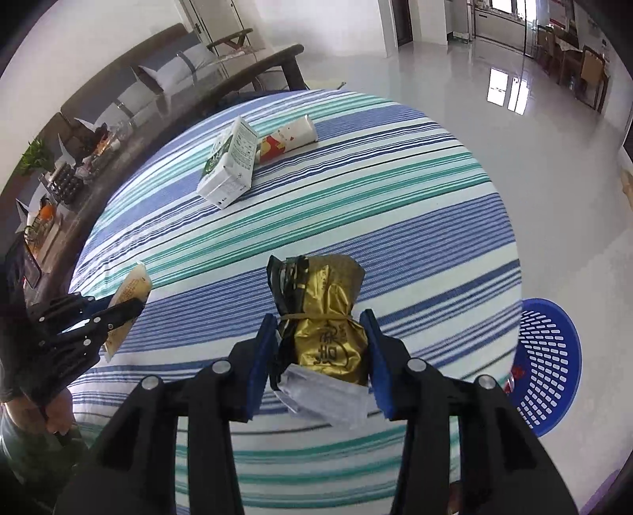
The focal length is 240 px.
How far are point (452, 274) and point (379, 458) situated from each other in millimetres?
137

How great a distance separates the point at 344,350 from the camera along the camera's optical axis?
0.292 ft

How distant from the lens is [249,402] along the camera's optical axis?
63mm

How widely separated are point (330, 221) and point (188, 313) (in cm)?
15.0

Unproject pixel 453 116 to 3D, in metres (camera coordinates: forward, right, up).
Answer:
(0.998, 0.752, 0.802)

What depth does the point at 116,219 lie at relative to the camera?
32.1 cm

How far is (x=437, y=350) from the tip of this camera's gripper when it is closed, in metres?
0.081

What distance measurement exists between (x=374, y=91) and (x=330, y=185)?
1496 mm

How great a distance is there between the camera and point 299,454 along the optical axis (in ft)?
0.399

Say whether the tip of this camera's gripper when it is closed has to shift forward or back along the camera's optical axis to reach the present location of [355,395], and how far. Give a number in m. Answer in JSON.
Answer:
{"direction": "back", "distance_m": 0.048}

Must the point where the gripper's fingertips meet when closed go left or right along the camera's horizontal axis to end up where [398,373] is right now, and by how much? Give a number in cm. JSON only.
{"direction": "right", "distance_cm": 2.5}

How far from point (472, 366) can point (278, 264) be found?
0.458ft

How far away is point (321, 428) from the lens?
0.129m

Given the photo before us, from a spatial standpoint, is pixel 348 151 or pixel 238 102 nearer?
pixel 348 151

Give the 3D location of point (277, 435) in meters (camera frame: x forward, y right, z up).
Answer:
(0.131, -0.025, -0.114)

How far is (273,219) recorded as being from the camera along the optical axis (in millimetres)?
223

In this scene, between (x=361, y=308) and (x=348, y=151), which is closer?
(x=361, y=308)

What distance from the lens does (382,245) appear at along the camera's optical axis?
7.25 inches

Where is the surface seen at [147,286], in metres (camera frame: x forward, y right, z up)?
(0.185, -0.155, -0.022)

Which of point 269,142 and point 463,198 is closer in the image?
point 463,198

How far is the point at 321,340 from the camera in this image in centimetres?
9.2

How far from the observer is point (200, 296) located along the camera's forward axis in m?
0.200

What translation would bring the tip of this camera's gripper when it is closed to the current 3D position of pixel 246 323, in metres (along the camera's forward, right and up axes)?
(0.049, -0.055, -0.010)

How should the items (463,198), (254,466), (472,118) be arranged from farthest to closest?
1. (472,118)
2. (463,198)
3. (254,466)

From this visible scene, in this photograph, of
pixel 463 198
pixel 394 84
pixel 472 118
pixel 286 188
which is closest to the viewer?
pixel 463 198

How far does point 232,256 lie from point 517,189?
41.71 inches

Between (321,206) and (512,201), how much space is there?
2.941 feet
